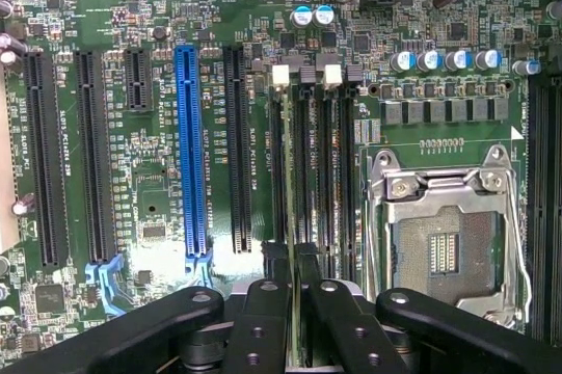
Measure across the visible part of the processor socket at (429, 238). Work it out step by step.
Physical size ≈ 7.5 cm
Endpoints: (368, 241), (520, 235)
Size in pixels = √((520 - 368)² + (241 - 235)²) = 152 px
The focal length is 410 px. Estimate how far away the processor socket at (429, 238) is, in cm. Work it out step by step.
Distance = focal length · physical size / size in pixels = 410 · 7.5 / 152 = 20.2 cm
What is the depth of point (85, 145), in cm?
17.7
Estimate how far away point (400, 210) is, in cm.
18.8
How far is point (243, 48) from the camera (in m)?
0.179
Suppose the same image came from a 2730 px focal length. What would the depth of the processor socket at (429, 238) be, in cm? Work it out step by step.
Distance = focal length · physical size / size in pixels = 2730 · 7.5 / 152 = 134.7 cm
